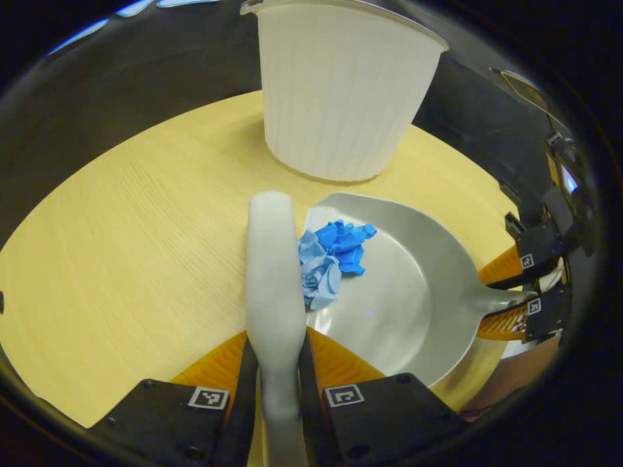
* **farther from camera (the surface at (x=177, y=314) vs the small broom at (x=271, y=273)):** The surface at (x=177, y=314)
* **the surface at (x=308, y=181) to the small broom at (x=271, y=273) dist:** 0.20 m
* **the surface at (x=265, y=150) camera depth:** 0.31 m
